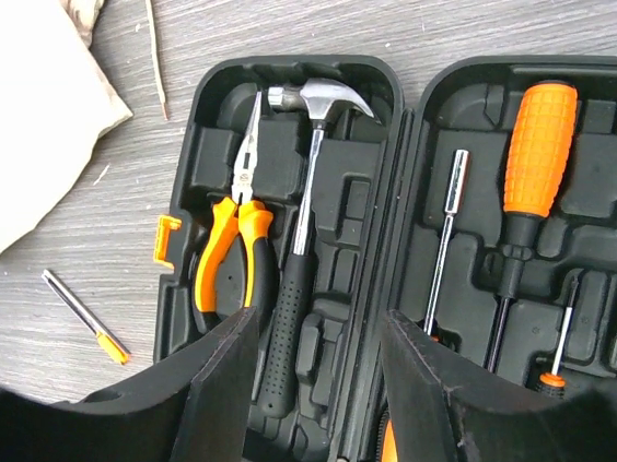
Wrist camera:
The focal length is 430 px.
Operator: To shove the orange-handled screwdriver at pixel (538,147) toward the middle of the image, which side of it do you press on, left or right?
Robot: right
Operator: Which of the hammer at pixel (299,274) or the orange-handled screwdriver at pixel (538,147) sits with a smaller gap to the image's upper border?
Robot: the orange-handled screwdriver
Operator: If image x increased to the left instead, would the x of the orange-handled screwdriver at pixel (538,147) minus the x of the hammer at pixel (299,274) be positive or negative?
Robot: negative
